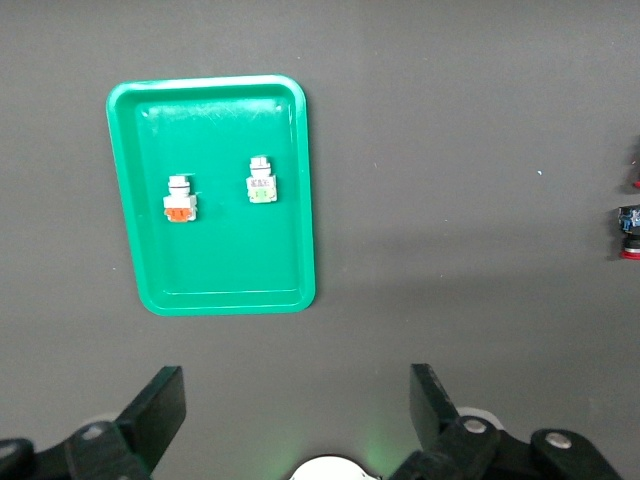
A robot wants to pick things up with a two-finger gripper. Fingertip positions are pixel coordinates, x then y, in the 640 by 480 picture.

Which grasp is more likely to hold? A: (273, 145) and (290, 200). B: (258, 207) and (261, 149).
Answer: B

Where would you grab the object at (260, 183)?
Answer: [[242, 181], [283, 176]]

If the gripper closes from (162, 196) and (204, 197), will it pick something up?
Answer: Yes

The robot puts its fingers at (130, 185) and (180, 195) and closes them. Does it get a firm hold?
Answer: No

